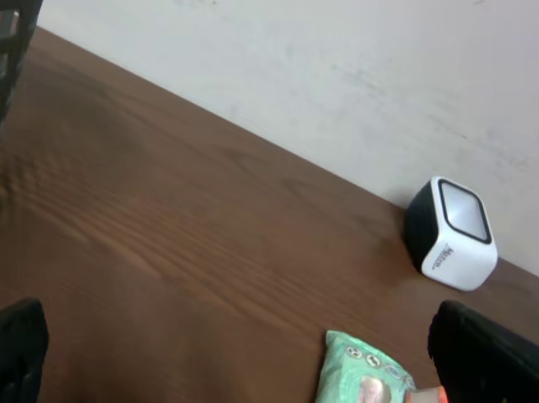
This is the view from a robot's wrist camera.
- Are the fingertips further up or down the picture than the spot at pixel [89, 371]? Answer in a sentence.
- The fingertips are further up in the picture.
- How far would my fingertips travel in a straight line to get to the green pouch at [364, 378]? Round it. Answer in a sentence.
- Right now, the green pouch at [364, 378] is 24cm from the gripper tips.
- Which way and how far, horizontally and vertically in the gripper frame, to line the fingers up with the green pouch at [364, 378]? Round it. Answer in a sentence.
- To center the green pouch at [364, 378] on the tool axis, the gripper moves 9cm right and 18cm down.
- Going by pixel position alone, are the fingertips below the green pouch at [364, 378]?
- No.
